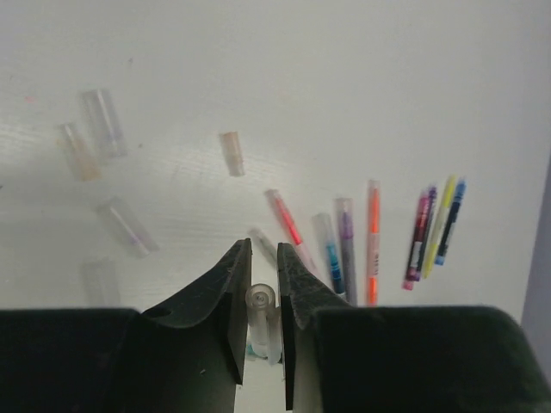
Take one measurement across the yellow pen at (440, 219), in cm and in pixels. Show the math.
Real span ≈ 13.5 cm
Endpoints: (424, 277), (453, 176)
Apparent span = sqrt((453 - 424)^2 + (277 - 176)^2) = 105 px
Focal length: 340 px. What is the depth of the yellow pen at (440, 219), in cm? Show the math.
Depth = focal length * real span / apparent span = 340 * 13.5 / 105 = 43.7 cm
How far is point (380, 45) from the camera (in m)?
0.331
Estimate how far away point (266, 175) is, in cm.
27.3
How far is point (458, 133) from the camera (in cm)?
42.7
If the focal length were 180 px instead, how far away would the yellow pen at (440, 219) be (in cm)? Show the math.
Depth = focal length * real span / apparent span = 180 * 13.5 / 105 = 23.1 cm
